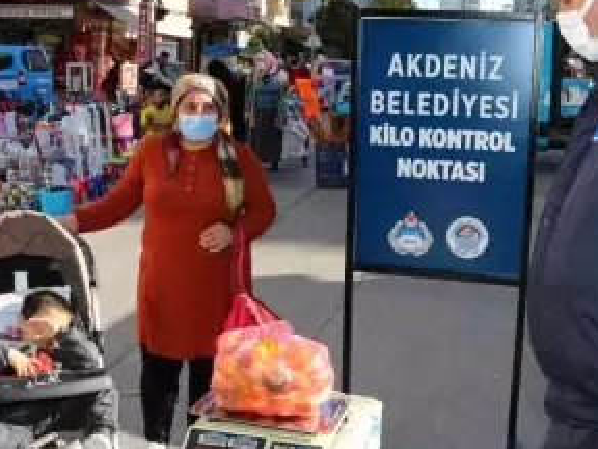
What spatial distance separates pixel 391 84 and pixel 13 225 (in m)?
1.84

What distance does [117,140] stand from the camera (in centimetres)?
1330

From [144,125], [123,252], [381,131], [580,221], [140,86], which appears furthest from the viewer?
[140,86]

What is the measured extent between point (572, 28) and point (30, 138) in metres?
11.6

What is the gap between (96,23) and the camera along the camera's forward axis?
117 feet

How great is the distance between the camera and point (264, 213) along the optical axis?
14.5 ft

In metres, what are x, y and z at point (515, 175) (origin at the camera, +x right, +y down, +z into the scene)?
(1.00, -0.23, 4.34)

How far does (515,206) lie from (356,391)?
6.25 ft

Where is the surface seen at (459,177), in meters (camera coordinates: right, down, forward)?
(0.76, -0.22, 4.42)

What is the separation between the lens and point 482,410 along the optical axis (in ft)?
18.0

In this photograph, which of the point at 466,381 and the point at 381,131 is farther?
the point at 466,381

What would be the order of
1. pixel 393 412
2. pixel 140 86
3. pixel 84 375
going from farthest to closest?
pixel 140 86 > pixel 393 412 > pixel 84 375

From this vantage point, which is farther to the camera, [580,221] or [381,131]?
[381,131]

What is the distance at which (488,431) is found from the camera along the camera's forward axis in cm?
516

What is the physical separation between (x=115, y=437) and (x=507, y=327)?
4.24 m

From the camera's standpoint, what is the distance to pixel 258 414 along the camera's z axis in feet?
9.19

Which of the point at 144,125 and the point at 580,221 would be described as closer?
the point at 580,221

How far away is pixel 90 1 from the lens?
110 feet

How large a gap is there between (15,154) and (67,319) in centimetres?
767

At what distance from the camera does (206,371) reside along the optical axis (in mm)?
4514

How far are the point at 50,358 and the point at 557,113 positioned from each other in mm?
12037

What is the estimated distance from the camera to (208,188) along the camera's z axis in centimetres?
429

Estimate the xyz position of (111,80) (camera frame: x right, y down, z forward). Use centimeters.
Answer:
(-366, -282, 1859)
